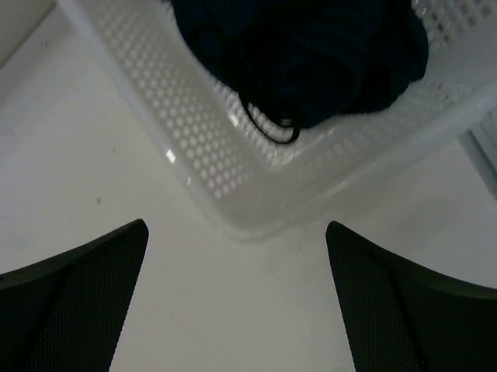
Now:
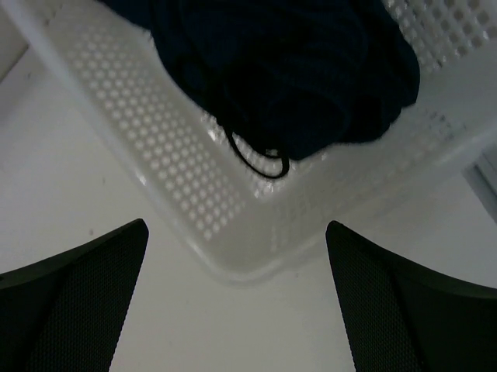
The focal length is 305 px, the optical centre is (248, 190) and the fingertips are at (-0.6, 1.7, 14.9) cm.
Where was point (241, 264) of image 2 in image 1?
[249, 224]
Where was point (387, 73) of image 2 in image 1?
[397, 45]
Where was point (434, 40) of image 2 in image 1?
[443, 14]
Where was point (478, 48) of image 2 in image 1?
[487, 17]
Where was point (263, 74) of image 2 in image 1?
[279, 41]
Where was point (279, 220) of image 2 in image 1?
[286, 185]
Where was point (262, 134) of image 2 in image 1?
[275, 100]
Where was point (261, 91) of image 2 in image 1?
[275, 57]
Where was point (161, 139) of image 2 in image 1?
[176, 102]
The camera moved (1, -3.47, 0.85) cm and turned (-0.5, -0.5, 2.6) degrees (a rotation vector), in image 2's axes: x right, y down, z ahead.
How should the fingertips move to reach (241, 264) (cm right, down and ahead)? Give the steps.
Match in image 1: (249, 224)
Lens distortion: small
Without the rotation = (249, 224) rotated by (0.5, 0.5, -2.6) degrees = (253, 221)
Shift in y = 221 − 264 = -43 px
Pixels from centre = 221 − 190 = 31 px
Depth = (focal length × move down − pixels from centre × move ahead) ÷ shift = (305 × (-3.47) − 31 × 0.85) ÷ (-43) = (-1058.35 − 26.35) ÷ (-43) = -1084.7 ÷ (-43) = 25.2 cm
Right of the camera = (x − centre x) × depth ÷ focal length = (241 − 248) × 25.2 ÷ 305 = -0.6 cm
Down from the camera = (y − centre y) × depth ÷ focal length = (264 − 190) × 25.2 ÷ 305 = 6.1 cm
Offset = (right, down, depth) − fingertips = (-0.6, 6.1, 25.2) − (-0.6, 1.7, 14.9) = (0.0, 4.4, 10.3) cm
Between the fingers? no
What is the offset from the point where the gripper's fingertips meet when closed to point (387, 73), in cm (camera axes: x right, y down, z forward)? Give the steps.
Match in image 1: (397, 45)
Lens distortion: small
Without the rotation = (397, 45) rotated by (0.5, 0.5, -2.6) degrees = (394, 34)
Shift in y = 34 − 73 = -39 px
Pixels from centre = 34 − 190 = -156 px
Depth = (focal length × move down − pixels from centre × move ahead) ÷ shift = (305 × (-3.47) − (-156) × 0.85) ÷ (-39) = (-1058.35 − (-132.6)) ÷ (-39) = -925.75 ÷ (-39) = 23.7 cm
Right of the camera ≈ 10.9 cm
Down from the camera ≈ -9.3 cm
Offset = (right, down, depth) − fingertips = (10.9, -9.3, 23.7) − (-0.6, 1.7, 14.9) = (11.5, -11.0, 8.8) cm
Between the fingers? no
